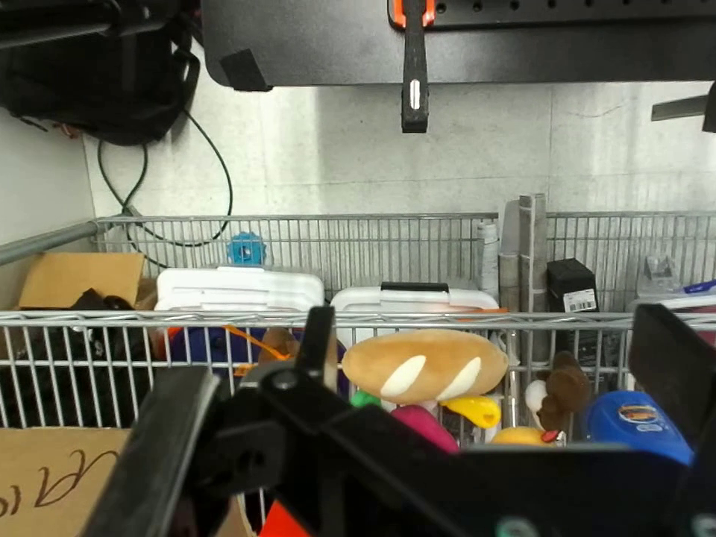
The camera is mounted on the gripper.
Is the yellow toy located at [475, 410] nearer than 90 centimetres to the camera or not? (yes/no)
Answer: yes
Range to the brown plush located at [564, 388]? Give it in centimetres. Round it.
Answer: Close to 45 centimetres.
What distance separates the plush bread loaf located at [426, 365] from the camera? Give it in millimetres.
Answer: 445 millimetres or so.
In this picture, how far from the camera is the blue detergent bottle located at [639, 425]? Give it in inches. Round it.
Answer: It's about 17 inches away.
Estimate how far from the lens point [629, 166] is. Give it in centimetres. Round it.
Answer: The depth is 112 centimetres.
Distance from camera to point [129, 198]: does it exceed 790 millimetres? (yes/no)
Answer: yes
